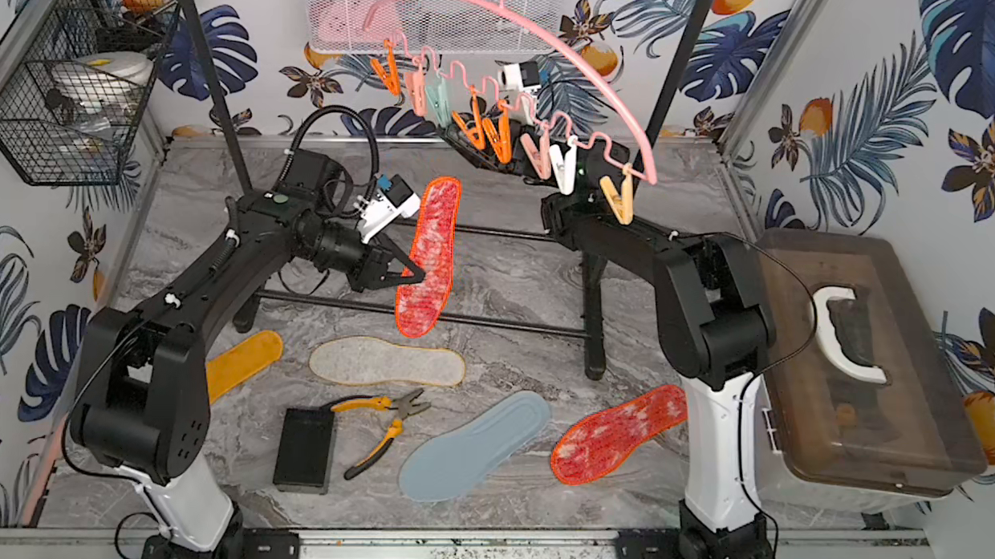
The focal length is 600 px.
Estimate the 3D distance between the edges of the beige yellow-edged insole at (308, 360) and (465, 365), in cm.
24.5
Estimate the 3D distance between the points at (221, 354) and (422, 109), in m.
0.507
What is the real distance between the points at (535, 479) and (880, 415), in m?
0.430
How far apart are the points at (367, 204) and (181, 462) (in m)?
0.361
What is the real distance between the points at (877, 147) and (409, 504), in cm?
83.9
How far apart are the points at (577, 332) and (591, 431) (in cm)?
15.7
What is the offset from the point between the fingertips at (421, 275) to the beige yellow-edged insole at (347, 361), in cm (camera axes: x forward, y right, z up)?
12.0, -11.3, -14.7
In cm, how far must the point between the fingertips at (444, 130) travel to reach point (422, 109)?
4.6
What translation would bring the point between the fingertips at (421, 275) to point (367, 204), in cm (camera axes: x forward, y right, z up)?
-5.9, -6.8, 9.5
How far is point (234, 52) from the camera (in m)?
1.112
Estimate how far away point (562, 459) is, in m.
0.841
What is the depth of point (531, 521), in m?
0.800
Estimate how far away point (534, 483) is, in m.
0.827
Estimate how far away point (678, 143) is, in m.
1.282
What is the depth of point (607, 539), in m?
0.792
